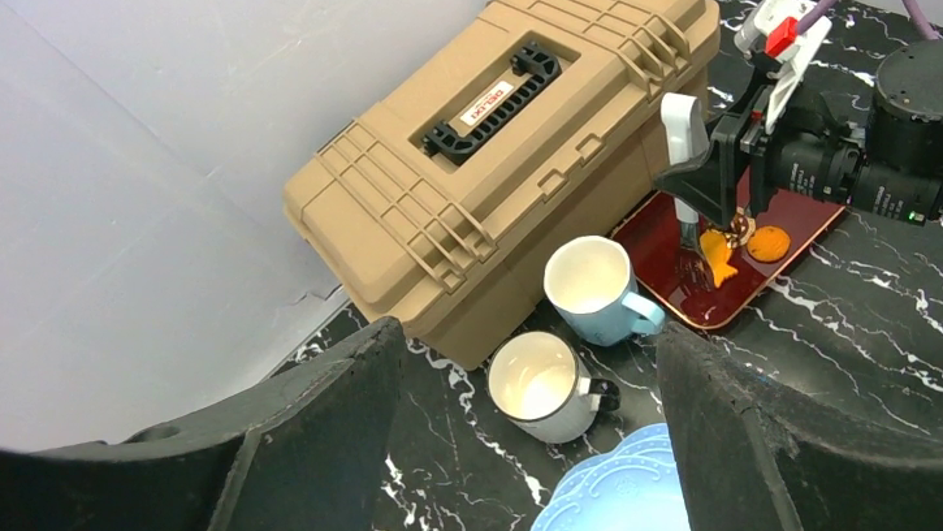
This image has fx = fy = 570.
**What's the blue mug at (606, 311)'s width, in centimeters? Leave out the unit.**
7.6

**Tell me how far into the scene the tan toolbox sits, measured from the camera. In centimeters, please. Leave out the unit.**
48.7

**need width of the white mug at (545, 392)
In centimeters, please. Leave out the unit.**
8.0

**Depth to the white mug at (545, 392), please. In centimeters, please. Leave out the unit.**
50.5

**How far do you reckon the white mug at (545, 392) is from the black handle at (602, 387), in centimeters? Leave out the unit.**
5.2

**How long is the white mug at (545, 392) in actual size, in centimeters? Leave out the unit.**
11.5

**Where along the depth axis is the black handle at (602, 387), counting from the camera, in centimeters? Leave out the unit.**
49.4

